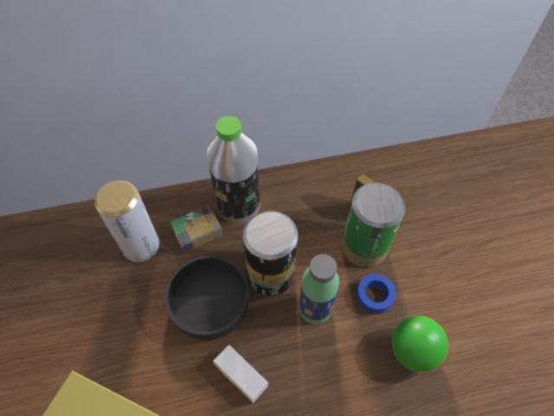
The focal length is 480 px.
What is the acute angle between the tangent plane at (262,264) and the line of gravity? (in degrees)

About 0 deg.

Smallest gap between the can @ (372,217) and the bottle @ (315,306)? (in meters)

About 0.063 m.

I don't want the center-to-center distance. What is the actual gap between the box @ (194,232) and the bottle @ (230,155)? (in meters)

About 0.009 m.

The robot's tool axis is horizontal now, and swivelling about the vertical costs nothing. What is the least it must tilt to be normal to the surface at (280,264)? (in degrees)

About 0 deg.

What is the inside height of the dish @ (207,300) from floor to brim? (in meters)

About 0.028 m.

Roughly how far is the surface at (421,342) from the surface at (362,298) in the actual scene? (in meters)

About 0.103 m.

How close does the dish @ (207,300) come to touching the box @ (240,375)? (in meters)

About 0.016 m.

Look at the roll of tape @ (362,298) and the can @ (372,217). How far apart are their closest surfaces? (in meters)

About 0.017 m.

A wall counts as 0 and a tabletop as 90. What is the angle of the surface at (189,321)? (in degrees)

About 90 deg.

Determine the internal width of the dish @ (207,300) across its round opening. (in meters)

About 0.101 m.

